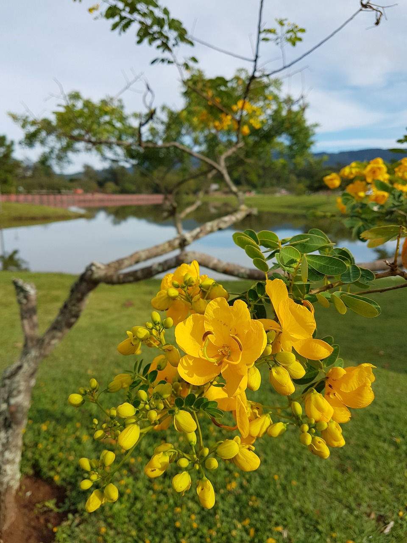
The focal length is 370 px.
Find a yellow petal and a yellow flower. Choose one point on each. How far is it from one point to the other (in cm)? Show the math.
Yellow petal: at (190, 334), depth ≈ 20.4 cm
Yellow flower: at (220, 345), depth ≈ 20.3 cm
Offset across the image ≈ 1.7 cm
Depth offset = 20.4 − 20.3 = 0.1 cm
Distance = √(offset across the image² + depth offset²) = √(1.7² + 0.1²) = 1.7 cm
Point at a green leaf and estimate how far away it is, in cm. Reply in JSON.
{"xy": [361, 305], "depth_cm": 23.8}
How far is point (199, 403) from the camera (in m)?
0.224
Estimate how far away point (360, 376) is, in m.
0.229
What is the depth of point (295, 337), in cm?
20.2
